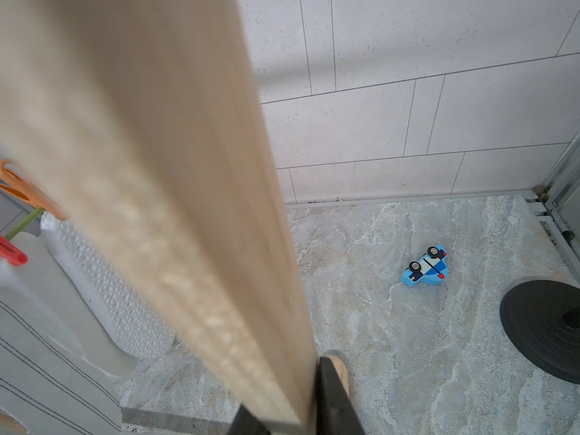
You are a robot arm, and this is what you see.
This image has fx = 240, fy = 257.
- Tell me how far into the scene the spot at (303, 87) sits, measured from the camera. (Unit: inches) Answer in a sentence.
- The distance between the lens and the spot at (303, 87) is 15.2 in.
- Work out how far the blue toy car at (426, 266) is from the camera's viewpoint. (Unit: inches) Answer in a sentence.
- The distance from the camera to the blue toy car at (426, 266) is 14.3 in.
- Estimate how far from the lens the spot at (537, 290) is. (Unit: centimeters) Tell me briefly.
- The spot at (537, 290) sits 31.5 cm from the camera.
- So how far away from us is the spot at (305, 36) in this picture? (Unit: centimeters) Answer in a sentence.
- The distance between the lens and the spot at (305, 36) is 34.2 cm.
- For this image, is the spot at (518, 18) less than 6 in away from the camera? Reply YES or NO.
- NO
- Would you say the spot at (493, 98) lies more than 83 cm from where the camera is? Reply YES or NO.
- NO
